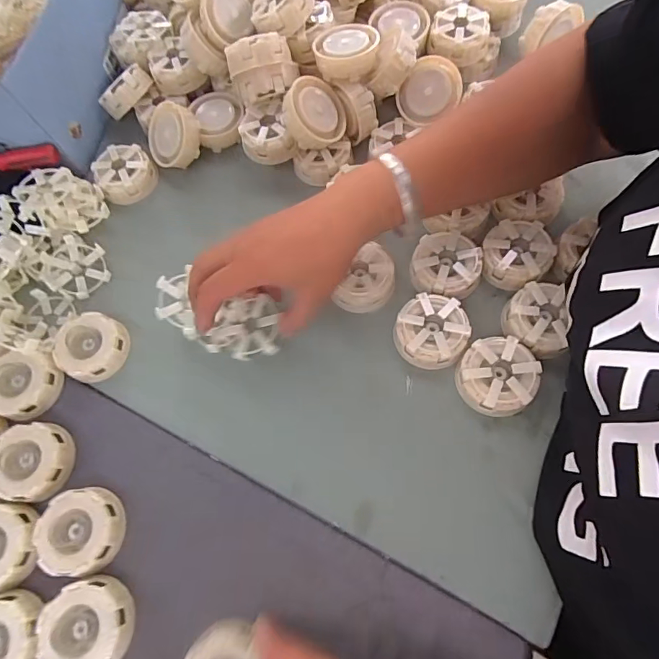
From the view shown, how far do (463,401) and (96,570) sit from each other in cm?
31.5

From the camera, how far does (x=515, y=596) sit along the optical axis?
0.32 m

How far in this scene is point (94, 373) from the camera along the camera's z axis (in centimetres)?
39.4

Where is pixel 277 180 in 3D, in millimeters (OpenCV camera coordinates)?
(-55, -159, 473)

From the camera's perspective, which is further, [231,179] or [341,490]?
[231,179]

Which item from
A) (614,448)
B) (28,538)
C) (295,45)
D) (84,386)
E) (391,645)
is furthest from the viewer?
(295,45)

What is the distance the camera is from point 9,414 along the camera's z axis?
0.38 m

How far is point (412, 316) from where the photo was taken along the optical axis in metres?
0.38

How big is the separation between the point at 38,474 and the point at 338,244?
299 mm

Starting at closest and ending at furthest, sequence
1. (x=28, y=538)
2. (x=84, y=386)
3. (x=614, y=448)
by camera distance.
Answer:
(x=614, y=448)
(x=28, y=538)
(x=84, y=386)

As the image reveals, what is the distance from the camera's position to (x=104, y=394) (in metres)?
0.40

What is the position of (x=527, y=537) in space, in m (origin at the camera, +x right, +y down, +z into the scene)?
(0.147, 0.155, 0.329)

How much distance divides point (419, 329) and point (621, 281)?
0.15 m

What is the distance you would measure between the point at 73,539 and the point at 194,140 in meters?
0.38

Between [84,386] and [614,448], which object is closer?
[614,448]

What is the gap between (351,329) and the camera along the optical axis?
41.9 centimetres

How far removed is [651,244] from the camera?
24.7 centimetres

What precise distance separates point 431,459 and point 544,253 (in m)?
0.20

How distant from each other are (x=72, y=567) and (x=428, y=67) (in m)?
0.53

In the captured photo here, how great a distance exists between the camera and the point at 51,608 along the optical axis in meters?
0.32

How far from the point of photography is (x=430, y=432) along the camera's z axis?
37.5 cm

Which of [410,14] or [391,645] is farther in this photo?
[410,14]

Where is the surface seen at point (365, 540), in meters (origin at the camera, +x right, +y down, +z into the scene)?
(0.028, 0.162, 0.341)
